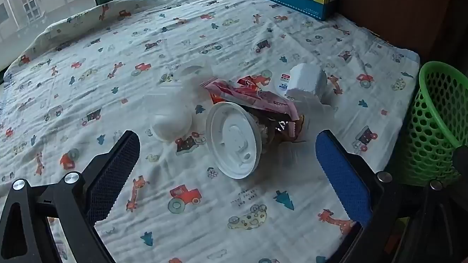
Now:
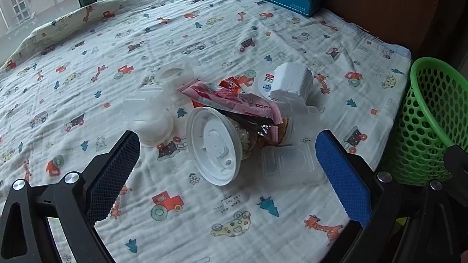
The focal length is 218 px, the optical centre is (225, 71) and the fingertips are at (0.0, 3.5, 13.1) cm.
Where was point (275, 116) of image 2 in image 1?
[292, 113]
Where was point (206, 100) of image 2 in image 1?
[228, 95]
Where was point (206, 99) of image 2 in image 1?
[227, 94]
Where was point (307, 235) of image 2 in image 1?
[321, 229]
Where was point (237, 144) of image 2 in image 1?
[257, 138]
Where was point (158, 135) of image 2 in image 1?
[177, 131]
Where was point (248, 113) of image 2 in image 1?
[267, 109]
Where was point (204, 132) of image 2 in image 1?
[223, 127]
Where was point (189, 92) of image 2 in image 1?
[211, 87]
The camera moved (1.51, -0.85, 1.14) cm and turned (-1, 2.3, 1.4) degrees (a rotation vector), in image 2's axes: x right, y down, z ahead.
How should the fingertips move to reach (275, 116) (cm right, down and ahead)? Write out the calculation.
Match in image 1: (292, 113)
Lens distortion: small
Corrected for the turn = (292, 113) rotated by (1, -2.3, -1.4) degrees = (283, 107)
Shift in y = 107 − 116 = -9 px, too small to triangulate
Depth ≈ 26.9 cm
Right of the camera ≈ 6.4 cm
Down from the camera ≈ 5.7 cm
From the fingertips = (right, down, depth) − fingertips = (6.4, 5.7, 26.9) − (0.0, 3.5, 13.1) = (6.4, 2.2, 13.8) cm
If I closed now, would that point be between the fingertips? no
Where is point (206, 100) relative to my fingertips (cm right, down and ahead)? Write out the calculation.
Match in image 1: (228, 95)
Lens distortion: small
Corrected for the turn = (228, 95) rotated by (1, -2.3, -1.4) degrees = (220, 91)
Shift in x = 220 − 206 = 14 px
Pixels from centre = 220 − 225 = -5 px
Depth = (focal length × move right − pixels from centre × move ahead) ÷ shift = (218 × 1.51 − (-5) × 1.14) ÷ 14 = (329.18 − (-5.7)) ÷ 14 = 334.88 ÷ 14 = 23.9 cm
Right of the camera = (x − centre x) × depth ÷ focal length = (206 − 225) × 23.9 ÷ 218 = -2.1 cm
Down from the camera = (y − centre y) × depth ÷ focal length = (100 − 71) × 23.9 ÷ 218 = 3.2 cm
From the fingertips = (right, down, depth) − fingertips = (-2.1, 3.2, 23.9) − (0.0, 3.5, 13.1) = (-2.1, -0.3, 10.8) cm
If I closed now, would that point be between the fingertips? no
